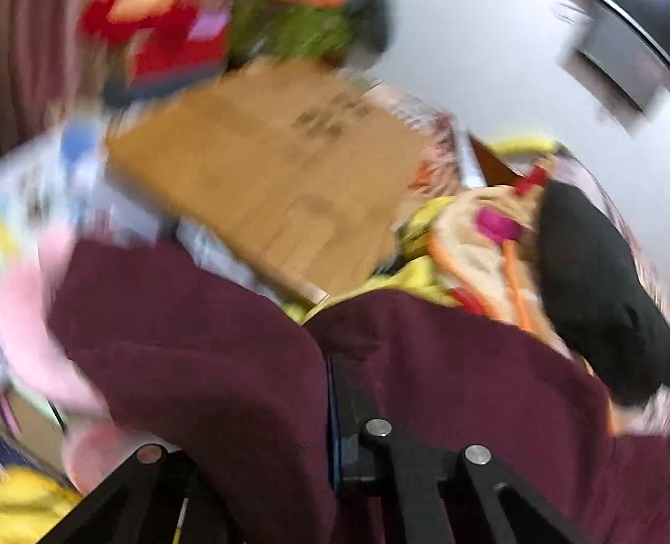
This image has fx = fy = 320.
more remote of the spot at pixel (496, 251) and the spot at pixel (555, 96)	spot at pixel (555, 96)
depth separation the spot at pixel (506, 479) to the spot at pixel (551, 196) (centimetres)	27
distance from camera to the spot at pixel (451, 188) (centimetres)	72
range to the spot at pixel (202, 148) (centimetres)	29
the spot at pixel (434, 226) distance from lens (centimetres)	36
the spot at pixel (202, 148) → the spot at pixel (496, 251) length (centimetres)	34
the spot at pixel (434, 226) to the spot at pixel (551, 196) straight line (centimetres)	16
